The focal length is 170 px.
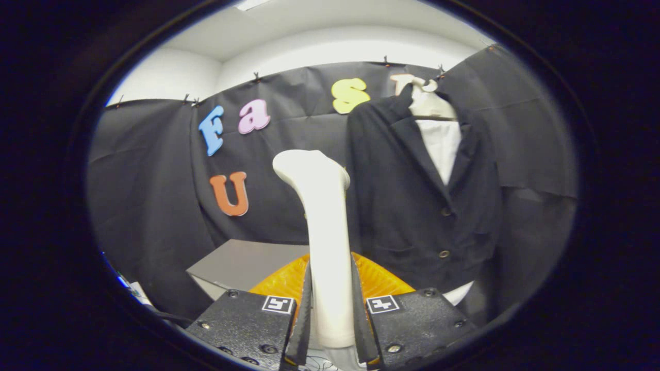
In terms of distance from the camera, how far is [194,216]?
759mm

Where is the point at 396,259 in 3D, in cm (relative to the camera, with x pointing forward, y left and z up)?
(32.2, -13.9, -18.2)

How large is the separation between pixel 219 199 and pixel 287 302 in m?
0.997

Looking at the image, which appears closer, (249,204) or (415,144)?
(415,144)

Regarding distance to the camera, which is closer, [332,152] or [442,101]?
[442,101]

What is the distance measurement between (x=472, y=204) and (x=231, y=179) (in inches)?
40.38

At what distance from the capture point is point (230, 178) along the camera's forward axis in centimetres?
78.1

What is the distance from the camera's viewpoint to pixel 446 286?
305mm

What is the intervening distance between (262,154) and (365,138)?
0.610 meters

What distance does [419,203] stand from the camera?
12.11 inches

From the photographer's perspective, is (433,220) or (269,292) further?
(433,220)

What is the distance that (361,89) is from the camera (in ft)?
2.287

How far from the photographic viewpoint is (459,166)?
285 millimetres

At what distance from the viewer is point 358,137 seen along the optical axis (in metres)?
0.331

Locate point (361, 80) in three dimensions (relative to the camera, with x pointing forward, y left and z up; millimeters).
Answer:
(688, -143, 658)

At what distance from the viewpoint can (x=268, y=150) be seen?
75.2cm

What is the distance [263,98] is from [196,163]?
61.6 centimetres

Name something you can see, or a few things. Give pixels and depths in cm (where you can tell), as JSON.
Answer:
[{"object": "white plastic garment steamer", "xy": [325, 226]}, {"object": "black buttoned jacket", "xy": [407, 206], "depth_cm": 31.0}]
